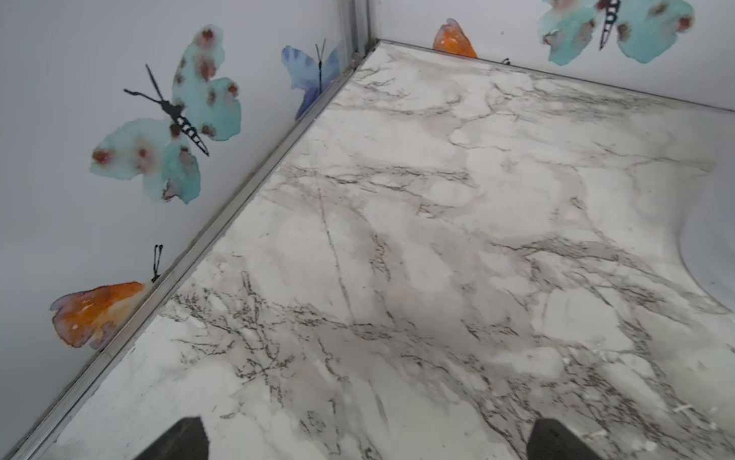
In this photo, of point (x=729, y=433) and point (x=693, y=133), the one closer to the camera is point (x=729, y=433).
Of point (x=383, y=167) and point (x=128, y=363), the one farther from the camera is point (x=383, y=167).
As the crow flies, point (x=693, y=133) to point (x=296, y=205) is 361 millimeters.
Point (x=296, y=205) lies at roughly 296 millimeters from the camera.
